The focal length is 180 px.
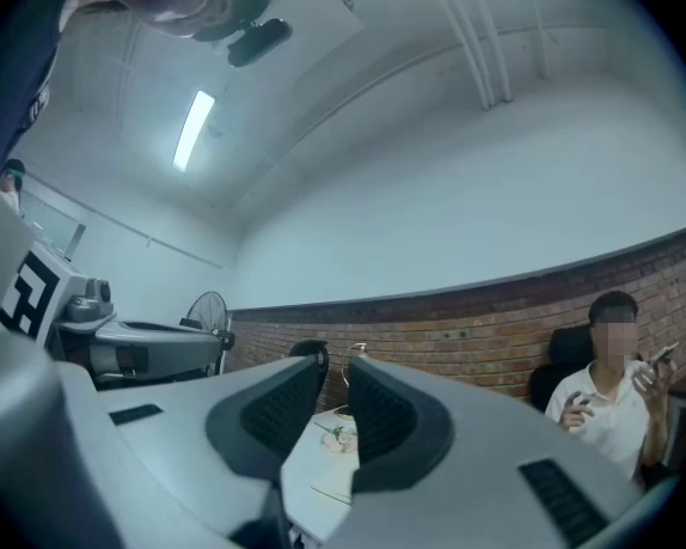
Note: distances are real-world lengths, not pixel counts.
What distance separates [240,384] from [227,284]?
3.328 m

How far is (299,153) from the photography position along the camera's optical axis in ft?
6.201

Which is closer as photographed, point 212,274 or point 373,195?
point 373,195

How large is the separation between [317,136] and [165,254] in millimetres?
2682

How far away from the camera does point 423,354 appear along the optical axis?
91.6 cm

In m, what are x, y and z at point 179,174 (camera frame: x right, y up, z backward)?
(-2.567, 1.584, -1.981)

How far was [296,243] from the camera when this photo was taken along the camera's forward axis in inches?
70.61

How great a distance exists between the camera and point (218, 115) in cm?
137.4

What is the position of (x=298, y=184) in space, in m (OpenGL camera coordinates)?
(-0.621, 1.261, -2.312)

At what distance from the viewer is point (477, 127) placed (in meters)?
0.941

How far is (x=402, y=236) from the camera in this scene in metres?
1.088

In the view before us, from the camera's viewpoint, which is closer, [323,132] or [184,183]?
[323,132]

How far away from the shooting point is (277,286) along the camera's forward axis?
5.796 ft

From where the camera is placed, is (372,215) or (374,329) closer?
(374,329)

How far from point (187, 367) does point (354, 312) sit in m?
1.212

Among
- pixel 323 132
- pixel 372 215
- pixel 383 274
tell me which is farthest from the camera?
pixel 323 132

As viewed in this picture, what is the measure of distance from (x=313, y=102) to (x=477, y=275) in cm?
209.4

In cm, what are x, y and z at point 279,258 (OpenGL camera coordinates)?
(-71.3, 17.2, -192.9)

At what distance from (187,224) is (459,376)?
372.6cm

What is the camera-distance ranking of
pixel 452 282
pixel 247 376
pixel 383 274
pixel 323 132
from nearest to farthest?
pixel 247 376 < pixel 452 282 < pixel 383 274 < pixel 323 132

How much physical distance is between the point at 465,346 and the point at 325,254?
1.151 metres

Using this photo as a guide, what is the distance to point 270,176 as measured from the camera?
2.199 m

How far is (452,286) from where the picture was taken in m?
0.829
